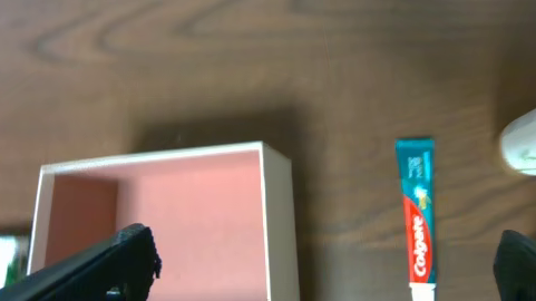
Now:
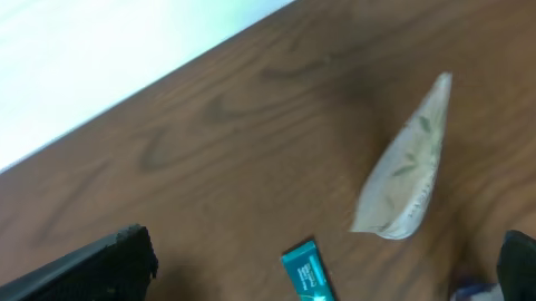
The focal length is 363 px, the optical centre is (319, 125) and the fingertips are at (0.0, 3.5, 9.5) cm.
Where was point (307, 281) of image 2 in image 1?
[413, 171]
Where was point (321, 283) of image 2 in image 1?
[427, 179]
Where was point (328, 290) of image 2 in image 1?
[430, 187]
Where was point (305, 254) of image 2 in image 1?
[421, 148]
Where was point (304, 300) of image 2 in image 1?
[405, 185]
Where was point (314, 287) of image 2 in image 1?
[419, 178]
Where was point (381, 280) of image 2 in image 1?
[482, 203]
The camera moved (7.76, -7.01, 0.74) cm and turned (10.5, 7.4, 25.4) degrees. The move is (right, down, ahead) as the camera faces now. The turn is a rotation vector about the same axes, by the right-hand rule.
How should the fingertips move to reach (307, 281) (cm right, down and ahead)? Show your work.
Same point in image 1: (413, 171)
Lens distortion: small
Corrected for the turn = (413, 171) rotated by (-10.5, -7.4, -25.4) degrees = (393, 201)
Disparity in x = 393 - 307 = 86 px
Pixels from centre = 393 - 319 = 74 px
Depth = (focal length * move right - pixels from centre * move ahead) / disparity = (363 * 7.76 - 74 * 0.74) / 86 = (2816.88 - 54.76) / 86 = 2762.12 / 86 = 32.1 cm
Right of the camera = (x - centre x) * depth / focal length = (307 - 319) * 32.1 / 363 = -1.1 cm
Down from the camera = (y - centre y) * depth / focal length = (281 - 125) * 32.1 / 363 = 13.8 cm
From the fingertips = (right, down, depth) - fingertips = (-1.1, 13.8, 32.1) - (0.0, 3.5, 9.5) = (-1.1, 10.3, 22.6) cm
Between the fingers? no
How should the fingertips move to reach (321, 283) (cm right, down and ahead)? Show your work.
Same point in image 1: (427, 179)
Lens distortion: small
Corrected for the turn = (427, 179) rotated by (-10.5, -7.4, -25.4) degrees = (409, 202)
Disparity in x = 409 - 321 = 88 px
Pixels from centre = 409 - 319 = 90 px
Depth = (focal length * move right - pixels from centre * move ahead) / disparity = (363 * 7.76 - 90 * 0.74) / 88 = (2816.88 - 66.6) / 88 = 2750.28 / 88 = 31.3 cm
Right of the camera = (x - centre x) * depth / focal length = (321 - 319) * 31.3 / 363 = 0.2 cm
Down from the camera = (y - centre y) * depth / focal length = (283 - 125) * 31.3 / 363 = 13.6 cm
From the fingertips = (right, down, depth) - fingertips = (0.2, 13.6, 31.3) - (0.0, 3.5, 9.5) = (0.2, 10.1, 21.8) cm
Between the fingers? no
